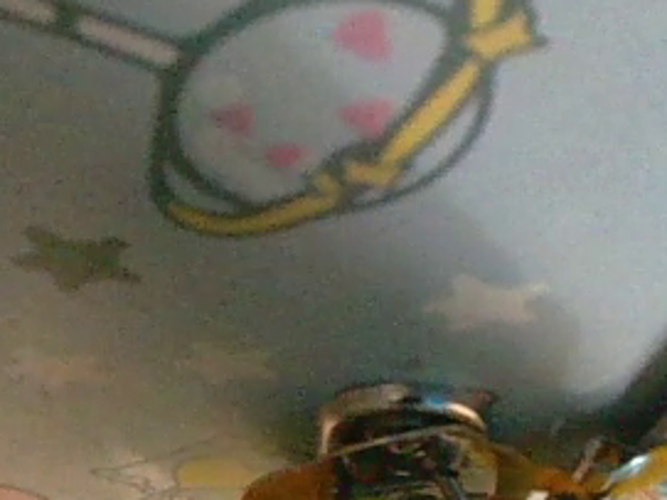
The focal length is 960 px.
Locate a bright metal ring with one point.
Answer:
(404, 424)

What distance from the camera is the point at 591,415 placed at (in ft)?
0.24

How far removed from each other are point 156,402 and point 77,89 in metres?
0.03

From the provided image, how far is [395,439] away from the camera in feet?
0.23

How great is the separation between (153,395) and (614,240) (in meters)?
0.04

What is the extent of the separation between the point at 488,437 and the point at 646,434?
13mm

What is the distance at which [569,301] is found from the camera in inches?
2.35

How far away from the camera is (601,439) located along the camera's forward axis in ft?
0.26

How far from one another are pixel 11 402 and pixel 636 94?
0.05 meters

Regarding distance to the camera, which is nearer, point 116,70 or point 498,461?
point 116,70

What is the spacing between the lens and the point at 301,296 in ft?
0.20

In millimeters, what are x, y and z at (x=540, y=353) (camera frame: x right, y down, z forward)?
(14, 7, 65)

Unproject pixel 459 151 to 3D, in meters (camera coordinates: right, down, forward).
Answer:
(0.006, -0.005, 0.049)

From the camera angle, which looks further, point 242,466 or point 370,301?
point 242,466

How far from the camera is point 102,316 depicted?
6.4cm

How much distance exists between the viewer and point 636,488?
0.267 feet

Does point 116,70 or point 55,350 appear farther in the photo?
point 55,350

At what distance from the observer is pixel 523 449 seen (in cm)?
8.1
